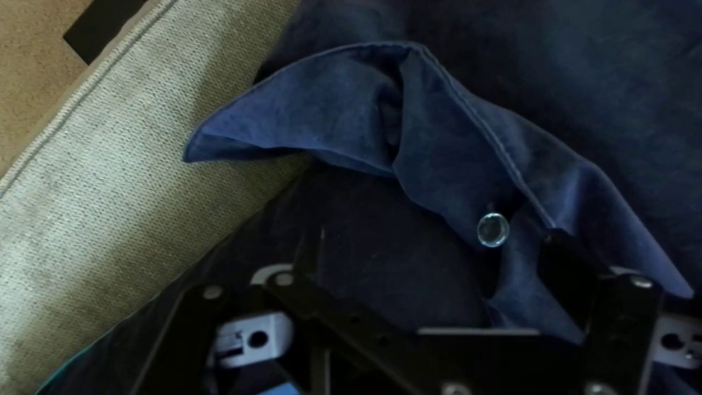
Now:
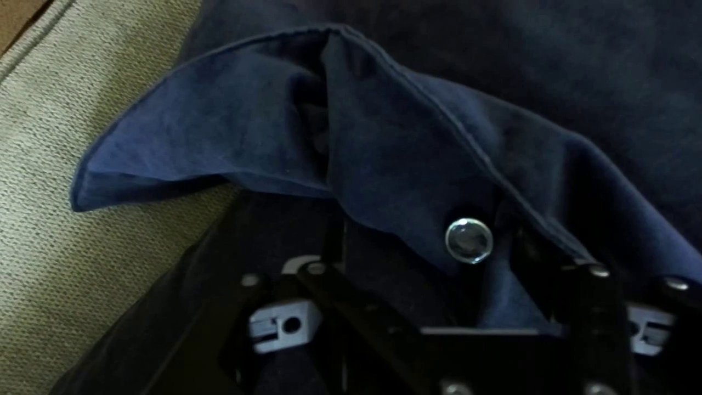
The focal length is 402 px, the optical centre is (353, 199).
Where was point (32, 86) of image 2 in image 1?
[154, 55]
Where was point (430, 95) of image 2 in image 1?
[485, 116]
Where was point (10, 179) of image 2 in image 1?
[133, 129]
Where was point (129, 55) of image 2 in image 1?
[232, 35]
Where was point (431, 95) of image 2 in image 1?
[486, 116]
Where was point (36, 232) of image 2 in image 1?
[149, 174]
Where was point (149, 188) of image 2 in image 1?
[243, 150]
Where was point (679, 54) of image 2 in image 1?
[682, 108]
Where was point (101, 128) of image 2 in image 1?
[206, 95]
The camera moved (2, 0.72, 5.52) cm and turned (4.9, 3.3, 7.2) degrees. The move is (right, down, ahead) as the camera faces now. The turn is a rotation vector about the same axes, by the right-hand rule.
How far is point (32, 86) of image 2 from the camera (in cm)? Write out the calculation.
In image 1: (154, 55)
Lens distortion: small
With the camera's turn undone = (154, 55) rotated by (-4.9, -3.3, -7.2) degrees = (115, 116)
Disparity in x = 115 - 32 = 83 px
Pixels from centre = 115 - 353 = -238 px
Depth = (focal length * move right - pixels from centre * move ahead) / disparity = (402 * 2 - (-238) * 5.52) / 83 = (804 - (-1313.76)) / 83 = 2117.76 / 83 = 25.5 cm
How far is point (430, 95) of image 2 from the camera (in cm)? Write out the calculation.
In image 1: (485, 116)
Lens distortion: small
With the camera's turn undone = (485, 116) rotated by (-4.9, -3.3, -7.2) degrees = (449, 138)
Disparity in y = 138 - 95 = 43 px
Pixels from centre = 138 - 199 = -61 px
Depth = (focal length * move down - pixels from centre * move ahead) / disparity = (402 * 0.72 - (-61) * 5.52) / 43 = (289.44 - (-336.72)) / 43 = 626.16 / 43 = 14.6 cm
